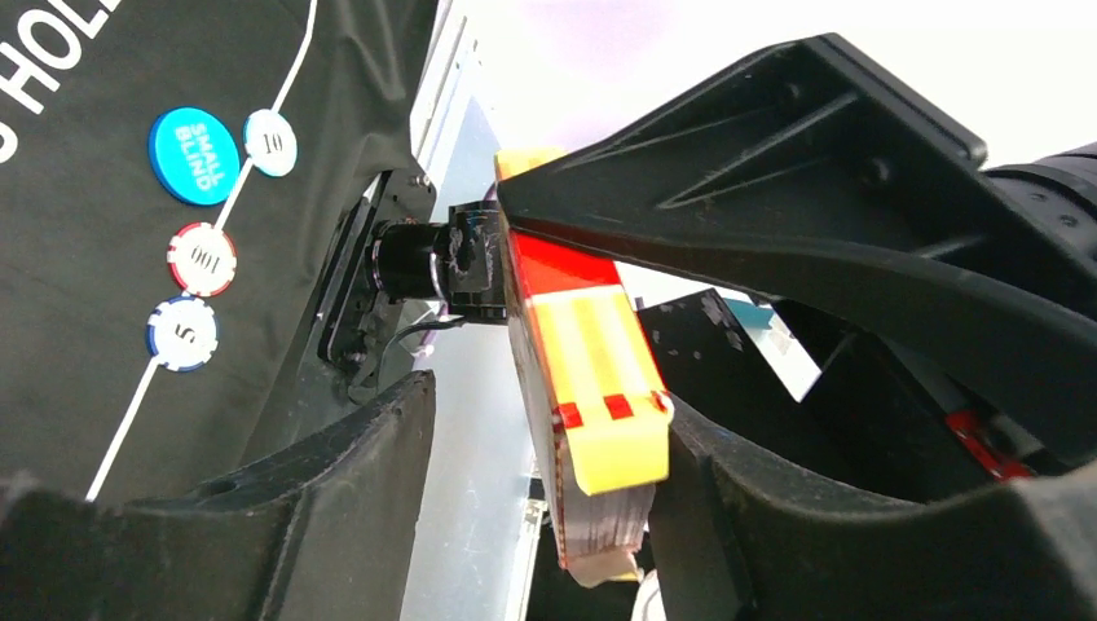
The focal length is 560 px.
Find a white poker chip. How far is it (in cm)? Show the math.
Position in the image: (199, 249)
Edges: (186, 226), (220, 293)
Span in the image = √((220 − 186)² + (293 − 226)²) = 75 px
Physical span ≈ 4.0 cm
Depth = focal length × physical span ÷ span in the image = 560 × 4.0 ÷ 75 = 29.9 cm
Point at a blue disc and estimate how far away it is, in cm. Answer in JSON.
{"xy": [192, 145], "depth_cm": 29.3}
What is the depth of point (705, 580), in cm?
8.1
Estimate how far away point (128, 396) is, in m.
0.270
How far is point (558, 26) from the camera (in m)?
0.569
